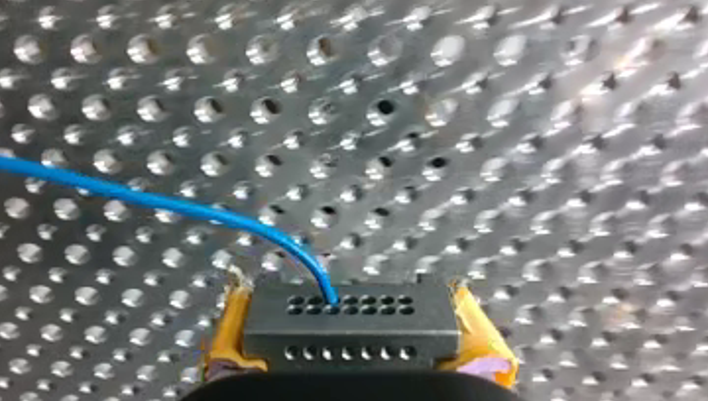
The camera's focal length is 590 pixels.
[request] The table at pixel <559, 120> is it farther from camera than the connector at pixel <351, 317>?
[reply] yes
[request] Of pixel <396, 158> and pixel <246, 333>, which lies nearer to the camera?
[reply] pixel <246, 333>
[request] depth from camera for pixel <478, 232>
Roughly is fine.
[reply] approx. 22 centimetres
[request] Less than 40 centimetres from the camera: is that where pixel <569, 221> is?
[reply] yes
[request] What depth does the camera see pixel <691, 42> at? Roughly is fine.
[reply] approx. 19 centimetres
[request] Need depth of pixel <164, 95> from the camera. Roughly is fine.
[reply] approx. 20 centimetres
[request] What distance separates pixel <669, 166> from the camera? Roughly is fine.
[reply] approx. 20 centimetres
